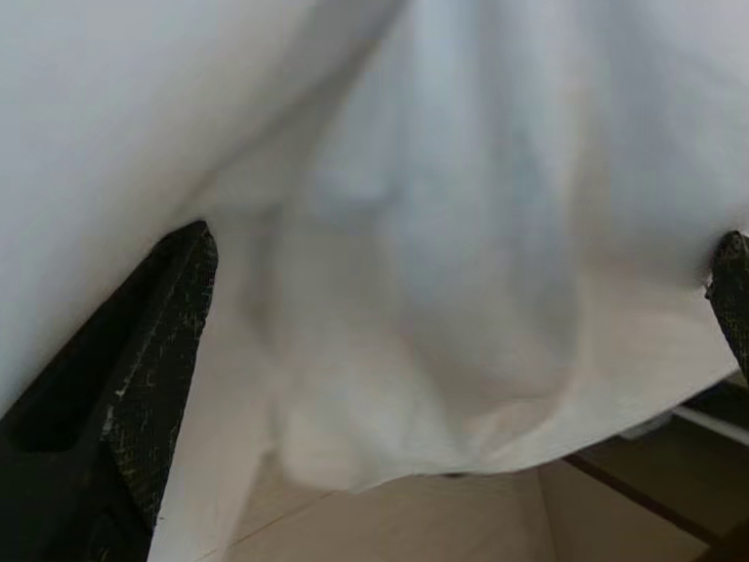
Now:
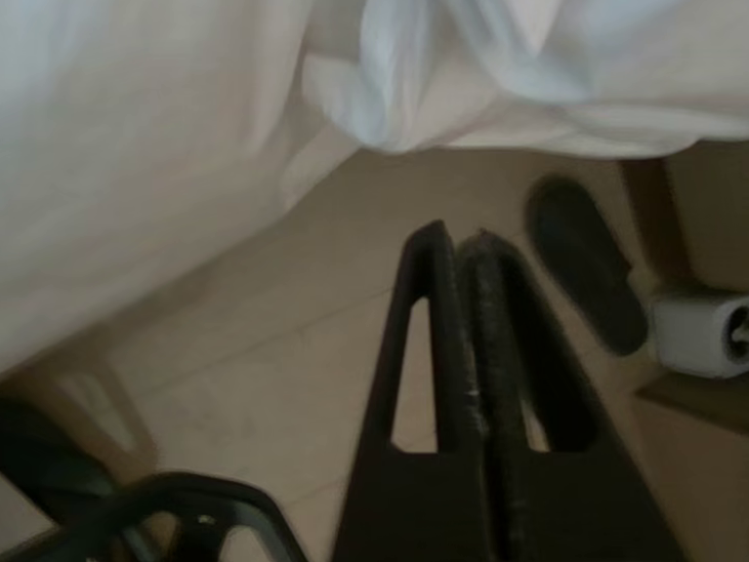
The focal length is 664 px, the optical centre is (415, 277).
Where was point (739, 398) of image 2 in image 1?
[638, 461]
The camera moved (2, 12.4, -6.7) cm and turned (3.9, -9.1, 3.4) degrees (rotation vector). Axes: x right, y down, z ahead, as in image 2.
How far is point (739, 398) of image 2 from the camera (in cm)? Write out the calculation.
Same point in image 1: (638, 461)
Lens distortion: small
With the camera's turn undone = (638, 461) rotated by (-3.9, 9.1, -3.4) degrees = (783, 508)
Parallax in y = 508 − 398 = 110 px
Pixels from centre = 508 − 277 = 231 px
Depth = (focal length × move down − pixels from centre × move ahead) / parallax = (664 × 12.4 − 231 × (-6.7)) / 110 = (8233.6 − (-1547.7)) / 110 = 9781.3 / 110 = 88.9 cm
